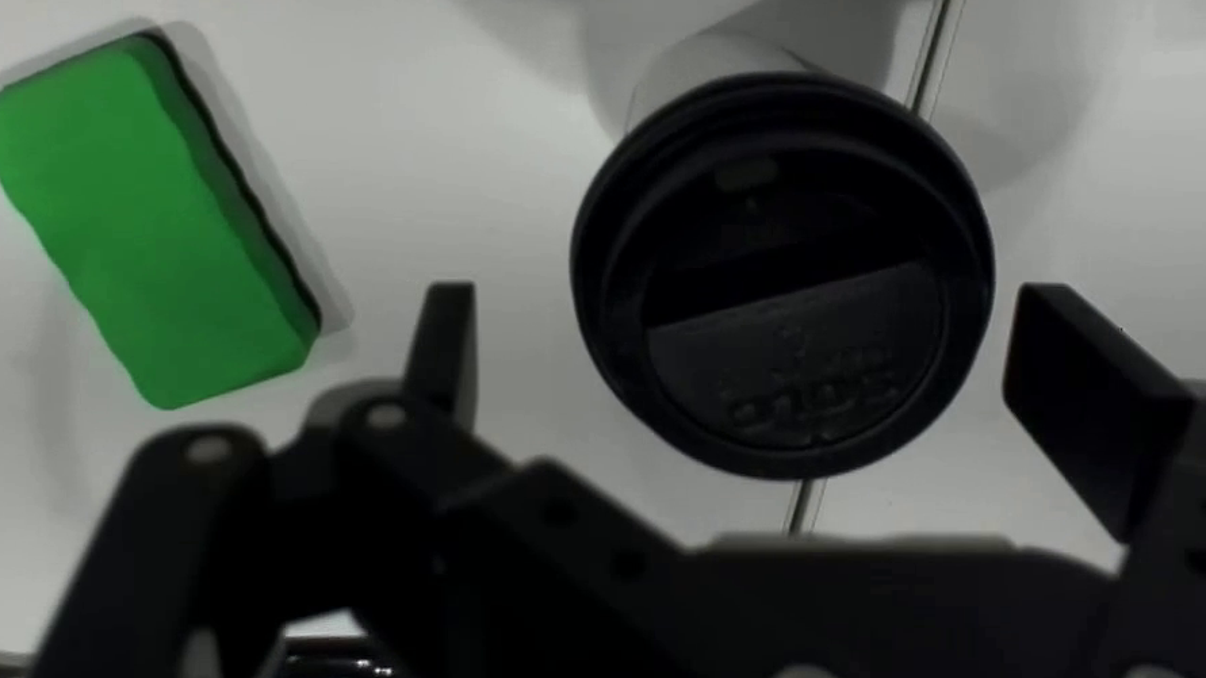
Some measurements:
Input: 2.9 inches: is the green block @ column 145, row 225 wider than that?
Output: no
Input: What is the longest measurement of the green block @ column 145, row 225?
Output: It measures roughly 4.1 inches.
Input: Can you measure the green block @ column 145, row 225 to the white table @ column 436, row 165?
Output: Best guess: 3.2 inches.
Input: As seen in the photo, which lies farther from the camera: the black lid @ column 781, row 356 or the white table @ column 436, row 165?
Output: The white table is the more distant one.
